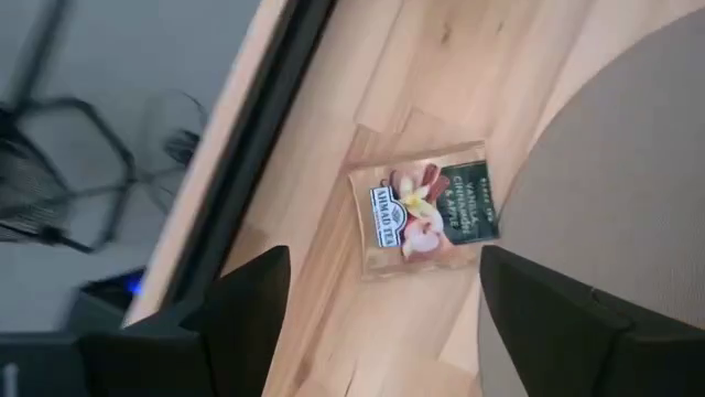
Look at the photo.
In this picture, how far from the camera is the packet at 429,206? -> About 19.4 cm.
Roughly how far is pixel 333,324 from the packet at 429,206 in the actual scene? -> About 8.5 cm.
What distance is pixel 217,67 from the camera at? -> About 104.4 cm.
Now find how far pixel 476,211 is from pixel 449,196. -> About 1.6 cm.
